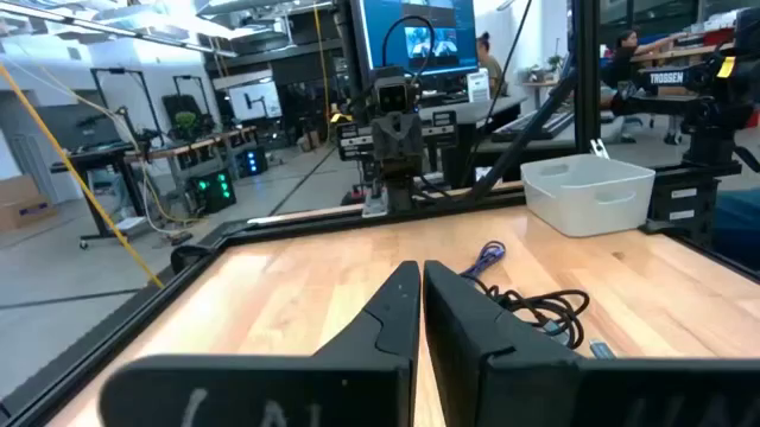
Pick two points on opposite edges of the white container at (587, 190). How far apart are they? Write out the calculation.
Physical size ≈ 19.0 cm
Edge pixels: (527, 204), (652, 185)
Size in the image = sqrt((652 - 527)^2 + (204 - 185)^2) = 126 px
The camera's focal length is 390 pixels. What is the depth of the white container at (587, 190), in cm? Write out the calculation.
Distance = focal length * physical size / size in the image = 390 * 19.0 / 126 = 58.8 cm
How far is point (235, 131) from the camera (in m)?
5.213
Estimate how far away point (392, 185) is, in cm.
76.3
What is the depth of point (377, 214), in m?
0.771
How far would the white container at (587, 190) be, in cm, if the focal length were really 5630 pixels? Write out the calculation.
Distance = focal length * physical size / size in the image = 5630 * 19.0 / 126 = 849.0 cm
